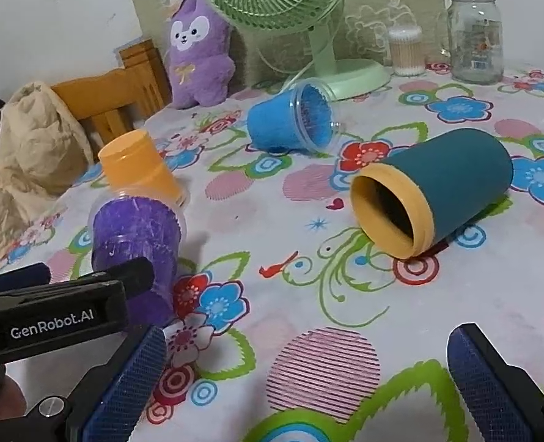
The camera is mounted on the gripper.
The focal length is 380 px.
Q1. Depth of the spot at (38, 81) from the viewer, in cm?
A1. 78 cm

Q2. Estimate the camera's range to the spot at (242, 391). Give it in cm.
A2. 18 cm

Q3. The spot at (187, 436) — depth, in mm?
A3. 167 mm

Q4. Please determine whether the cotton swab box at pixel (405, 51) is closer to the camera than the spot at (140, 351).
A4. No

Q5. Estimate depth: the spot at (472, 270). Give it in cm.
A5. 20 cm

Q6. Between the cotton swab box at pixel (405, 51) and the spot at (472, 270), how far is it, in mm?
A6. 440 mm

